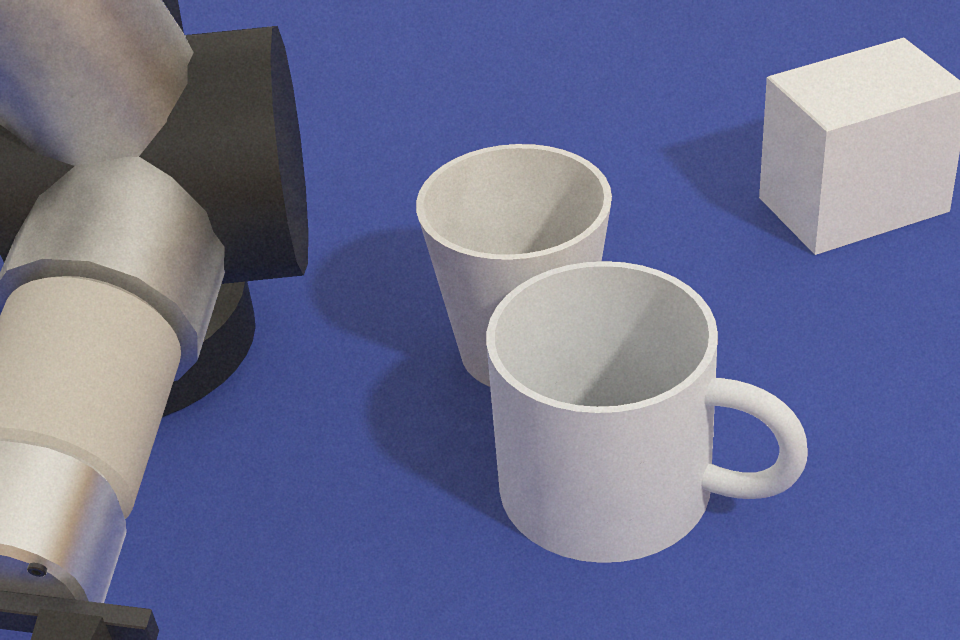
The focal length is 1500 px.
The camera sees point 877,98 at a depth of 26.0 in.
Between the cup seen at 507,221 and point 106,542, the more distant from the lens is the cup seen at 507,221.
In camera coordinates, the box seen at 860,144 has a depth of 25.9 in.
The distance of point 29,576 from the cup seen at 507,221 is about 12.1 in.
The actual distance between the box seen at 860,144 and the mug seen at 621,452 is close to 8.6 in.
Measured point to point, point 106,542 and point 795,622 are 9.9 in apart.
